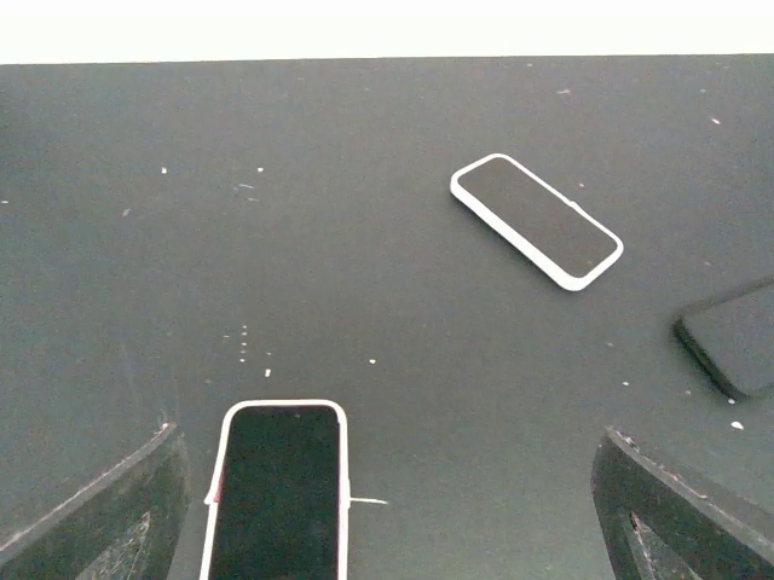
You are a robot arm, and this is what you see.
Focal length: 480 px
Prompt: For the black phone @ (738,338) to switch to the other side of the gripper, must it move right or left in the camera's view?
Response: left

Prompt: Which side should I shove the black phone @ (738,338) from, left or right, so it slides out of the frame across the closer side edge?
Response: left

